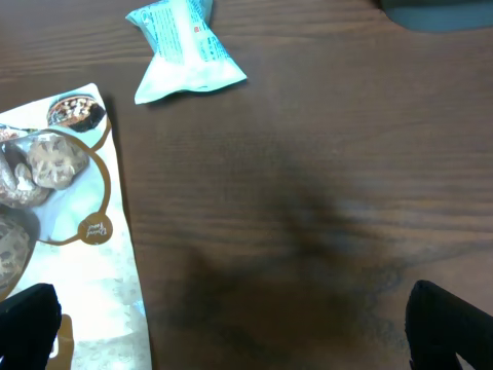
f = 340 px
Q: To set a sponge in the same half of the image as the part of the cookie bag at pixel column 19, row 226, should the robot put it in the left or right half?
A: left
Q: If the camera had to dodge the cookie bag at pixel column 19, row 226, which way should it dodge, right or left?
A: right
